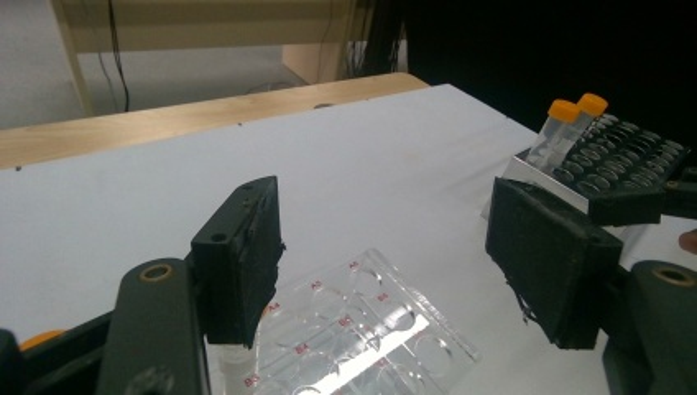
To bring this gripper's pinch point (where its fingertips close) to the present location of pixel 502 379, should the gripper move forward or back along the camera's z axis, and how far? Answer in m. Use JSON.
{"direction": "forward", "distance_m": 0.122}

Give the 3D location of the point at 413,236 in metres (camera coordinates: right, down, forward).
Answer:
(0.059, 0.035, 0.323)

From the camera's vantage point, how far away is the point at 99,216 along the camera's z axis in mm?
275

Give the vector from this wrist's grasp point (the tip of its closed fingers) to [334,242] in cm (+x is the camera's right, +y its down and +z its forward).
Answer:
(-2.1, 3.6, 18.9)

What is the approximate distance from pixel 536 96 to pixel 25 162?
1.212m

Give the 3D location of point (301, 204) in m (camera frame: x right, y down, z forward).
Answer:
(-0.043, 0.007, 0.328)

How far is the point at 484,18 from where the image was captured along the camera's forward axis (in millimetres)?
1188

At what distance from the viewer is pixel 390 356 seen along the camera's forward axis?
0.160 m

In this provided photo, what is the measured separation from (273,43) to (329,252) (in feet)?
5.138

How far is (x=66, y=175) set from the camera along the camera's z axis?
11.90 inches

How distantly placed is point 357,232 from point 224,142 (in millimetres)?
180

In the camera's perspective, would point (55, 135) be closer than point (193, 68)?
Yes

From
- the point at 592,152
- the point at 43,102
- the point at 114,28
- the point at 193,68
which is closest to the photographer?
the point at 592,152

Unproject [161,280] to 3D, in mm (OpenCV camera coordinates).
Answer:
(-36, 16, 68)

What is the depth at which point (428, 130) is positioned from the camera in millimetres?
487

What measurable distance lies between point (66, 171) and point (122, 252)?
0.371ft

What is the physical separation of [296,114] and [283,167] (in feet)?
0.378

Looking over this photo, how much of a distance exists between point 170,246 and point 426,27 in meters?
1.431

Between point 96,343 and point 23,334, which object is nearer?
point 96,343

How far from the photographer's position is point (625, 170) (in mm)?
331

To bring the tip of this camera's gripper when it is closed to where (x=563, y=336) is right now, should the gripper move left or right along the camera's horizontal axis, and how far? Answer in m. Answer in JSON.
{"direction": "right", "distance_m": 0.036}

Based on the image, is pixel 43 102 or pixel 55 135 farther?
pixel 43 102

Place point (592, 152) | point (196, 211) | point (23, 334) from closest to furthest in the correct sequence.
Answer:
point (23, 334), point (196, 211), point (592, 152)

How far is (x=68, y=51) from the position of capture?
4.024ft

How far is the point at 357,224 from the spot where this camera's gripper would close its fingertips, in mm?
211

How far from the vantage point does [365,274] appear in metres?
0.191

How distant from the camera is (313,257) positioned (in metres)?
0.284
